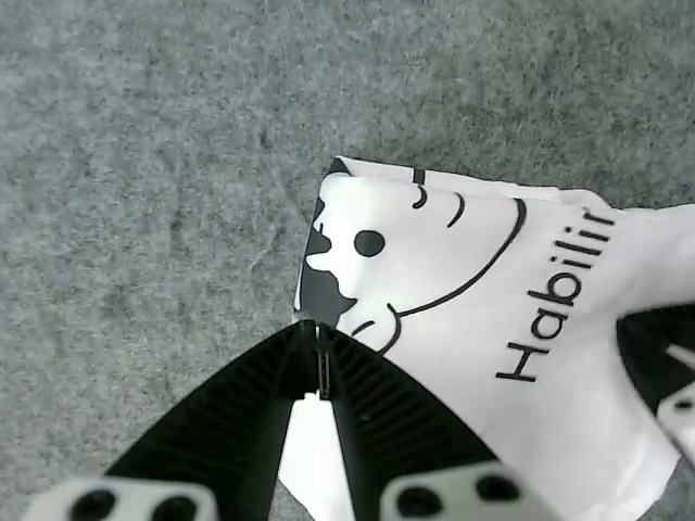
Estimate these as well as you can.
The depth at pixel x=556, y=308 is 0.191 m.
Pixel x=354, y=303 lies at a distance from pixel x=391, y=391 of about 0.084 m.
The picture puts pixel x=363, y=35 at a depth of 0.184 m.
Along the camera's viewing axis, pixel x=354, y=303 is 0.186 m out.
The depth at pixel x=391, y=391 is 0.103 m.
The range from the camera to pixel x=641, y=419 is 0.195 m.
